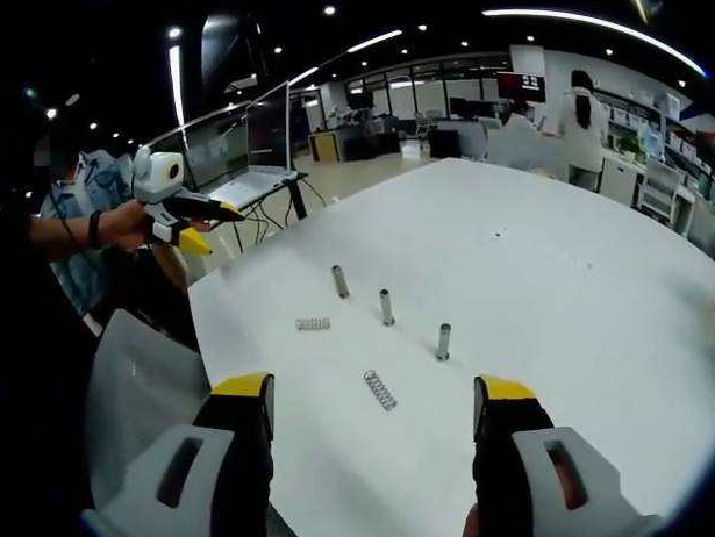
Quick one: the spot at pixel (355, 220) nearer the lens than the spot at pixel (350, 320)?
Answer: no
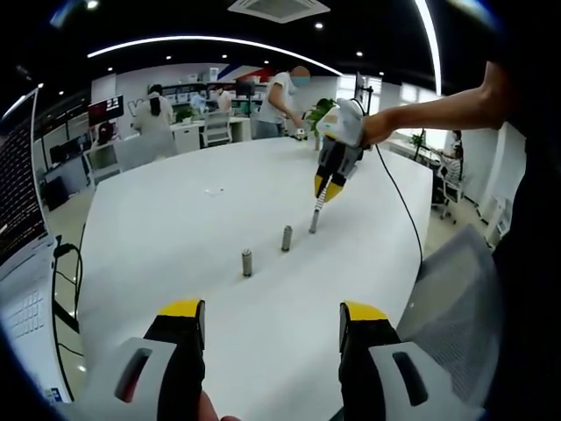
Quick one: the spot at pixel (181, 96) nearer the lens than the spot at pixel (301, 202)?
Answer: no
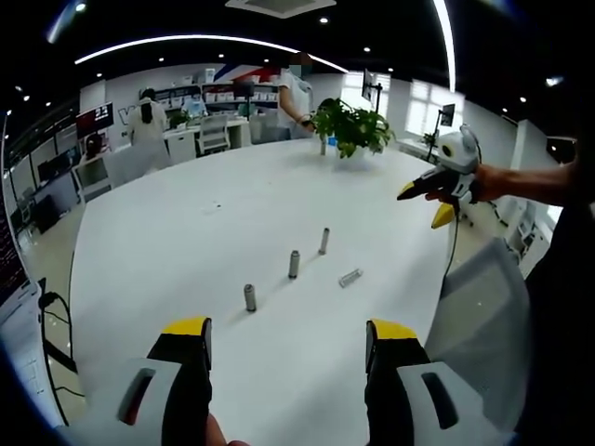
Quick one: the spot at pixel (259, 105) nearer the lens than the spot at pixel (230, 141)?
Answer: no
